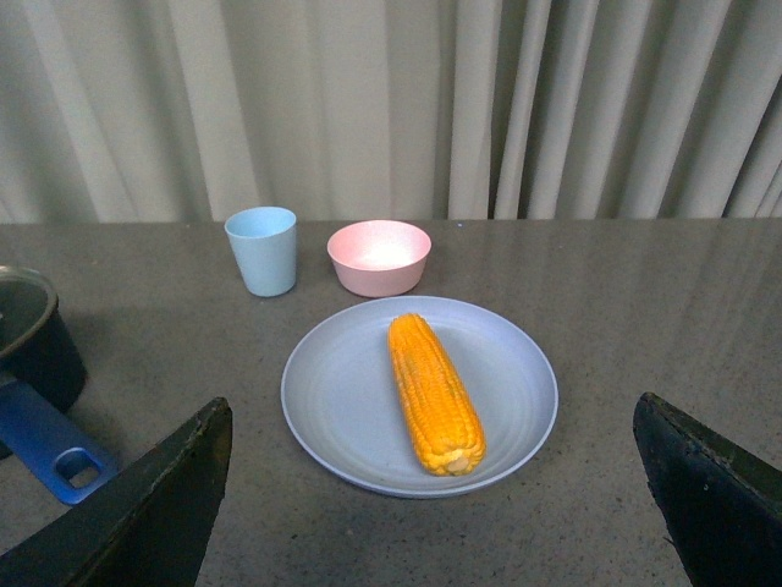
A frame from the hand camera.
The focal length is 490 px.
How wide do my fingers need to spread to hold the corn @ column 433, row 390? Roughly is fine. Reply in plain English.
roughly 5cm
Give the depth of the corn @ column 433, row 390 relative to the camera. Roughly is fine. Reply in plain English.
Somewhere near 36cm.
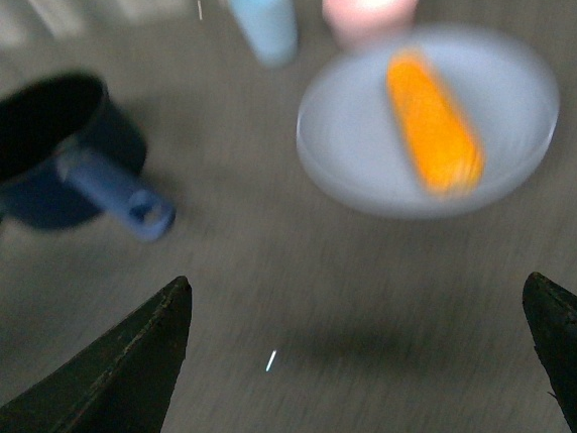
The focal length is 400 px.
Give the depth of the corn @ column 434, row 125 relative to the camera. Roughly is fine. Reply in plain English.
Somewhere near 31cm.
